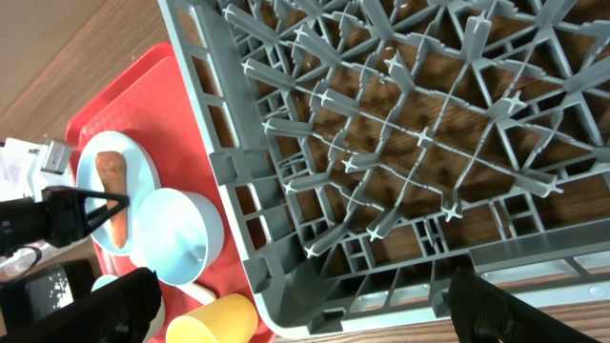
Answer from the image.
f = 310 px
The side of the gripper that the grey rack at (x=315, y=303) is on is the right.
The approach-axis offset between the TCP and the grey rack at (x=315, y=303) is 0.13 m.
